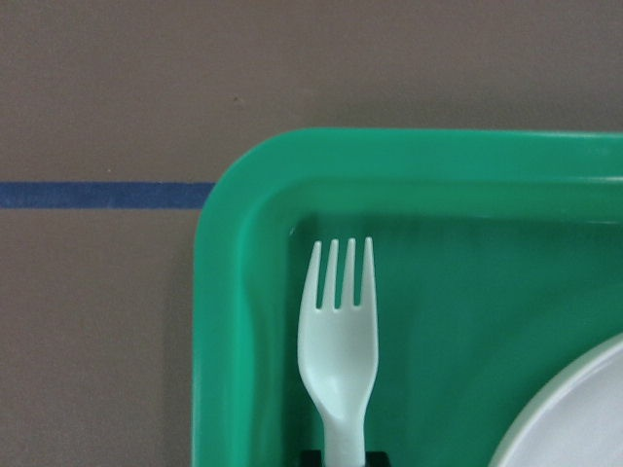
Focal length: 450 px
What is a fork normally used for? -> It is used for picking up and eating food.
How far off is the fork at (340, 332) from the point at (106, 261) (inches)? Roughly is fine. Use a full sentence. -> The distance separating the point at (106, 261) and the fork at (340, 332) is roughly 4 inches.
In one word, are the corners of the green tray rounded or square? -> Rounded
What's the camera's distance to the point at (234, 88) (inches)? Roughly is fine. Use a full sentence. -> The z-distance from the camera to the point at (234, 88) is 6 inches.
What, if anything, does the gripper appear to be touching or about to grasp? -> Small dark tips at the bottom edge are at the handle of the white fork, but it isn't clear whether they are gripping it.
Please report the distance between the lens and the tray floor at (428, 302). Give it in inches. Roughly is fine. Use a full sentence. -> The tray floor at (428, 302) sits 6 inches from the camera.
